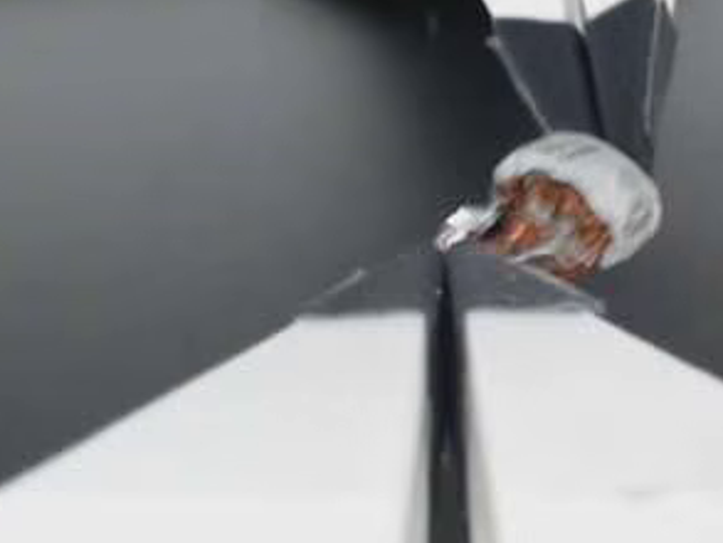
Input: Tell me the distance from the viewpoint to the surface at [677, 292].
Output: 0.443 m
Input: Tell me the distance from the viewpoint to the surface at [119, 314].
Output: 0.467 m
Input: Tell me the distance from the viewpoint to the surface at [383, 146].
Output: 0.509 m
